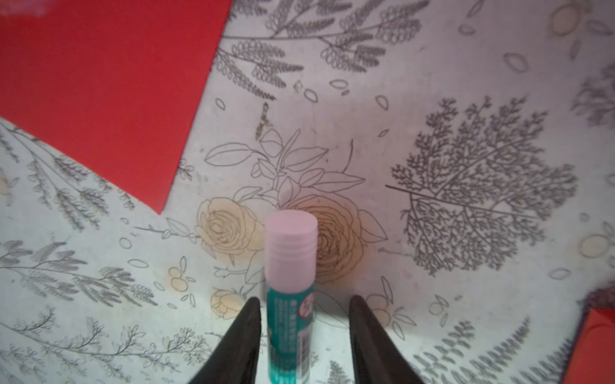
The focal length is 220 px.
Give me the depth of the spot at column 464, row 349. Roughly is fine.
4 inches.
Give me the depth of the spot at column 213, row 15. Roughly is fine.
3 inches.
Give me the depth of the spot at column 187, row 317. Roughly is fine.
4 inches.
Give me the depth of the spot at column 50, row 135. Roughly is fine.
4 inches.
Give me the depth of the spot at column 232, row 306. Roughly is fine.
4 inches.
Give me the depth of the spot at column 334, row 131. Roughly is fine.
3 inches.
